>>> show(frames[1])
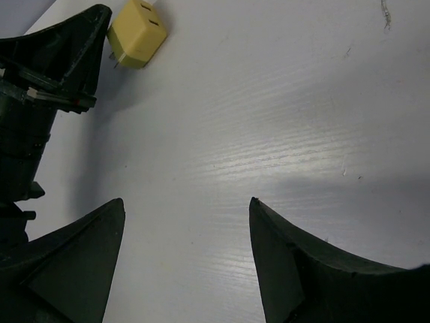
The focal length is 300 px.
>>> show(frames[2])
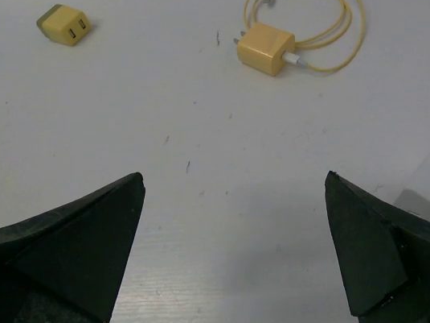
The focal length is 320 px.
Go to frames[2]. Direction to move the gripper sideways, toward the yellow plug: left.
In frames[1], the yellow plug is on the left.
